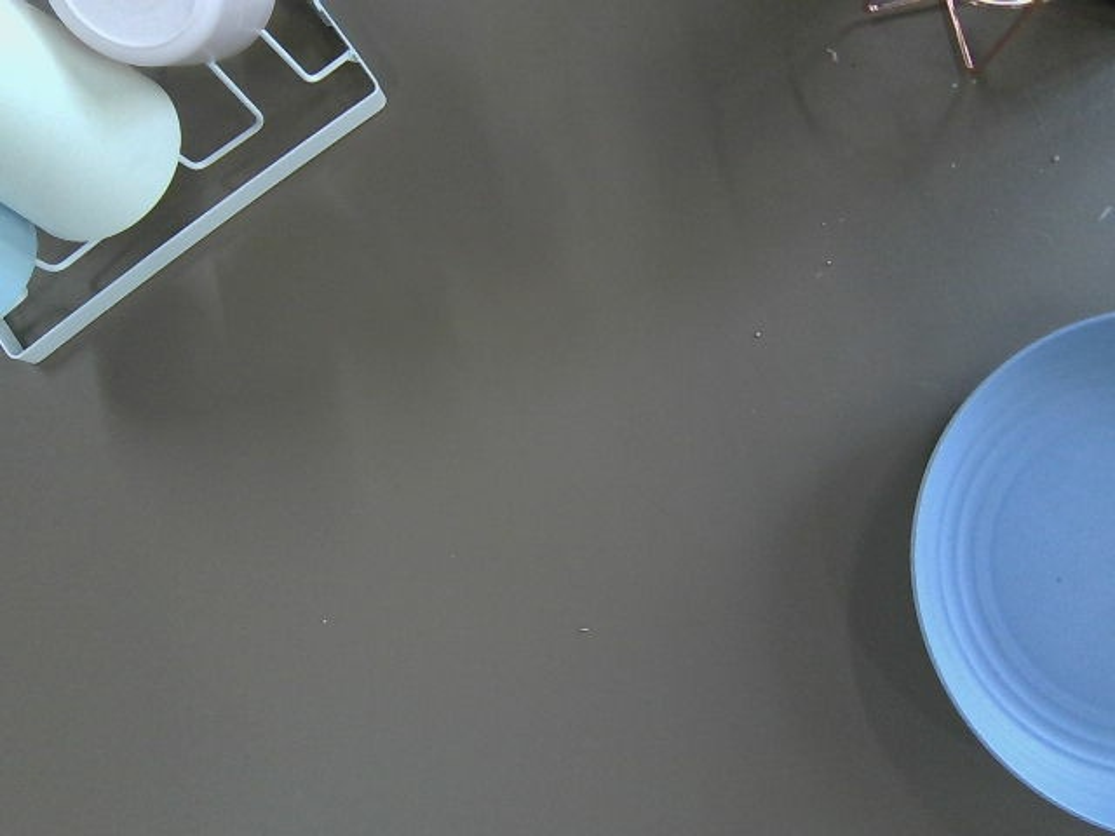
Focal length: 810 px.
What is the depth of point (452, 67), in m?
0.413
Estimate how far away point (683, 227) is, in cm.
39.6
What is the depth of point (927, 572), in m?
0.352
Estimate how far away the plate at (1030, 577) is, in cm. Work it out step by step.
Physical size ≈ 17.6 cm
Edge pixels: (1012, 357), (1012, 772)
Size in the image = 772 − 357 = 415 px
Depth = focal length × physical size ÷ size in the image = 810 × 17.6 ÷ 415 = 34.4 cm
